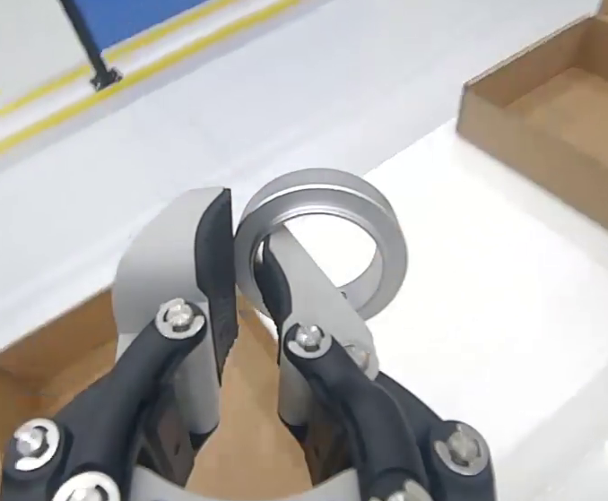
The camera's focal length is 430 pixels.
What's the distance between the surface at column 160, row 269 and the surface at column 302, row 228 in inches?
about 14.4 in
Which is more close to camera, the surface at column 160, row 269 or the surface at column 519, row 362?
the surface at column 160, row 269
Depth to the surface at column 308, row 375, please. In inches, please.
about 3.4 in
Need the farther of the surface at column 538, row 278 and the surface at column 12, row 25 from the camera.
the surface at column 12, row 25
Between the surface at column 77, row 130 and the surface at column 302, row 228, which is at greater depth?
the surface at column 77, row 130
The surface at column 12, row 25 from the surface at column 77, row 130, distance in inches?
about 17.6 in
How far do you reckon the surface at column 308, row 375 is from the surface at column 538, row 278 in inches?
about 15.3 in
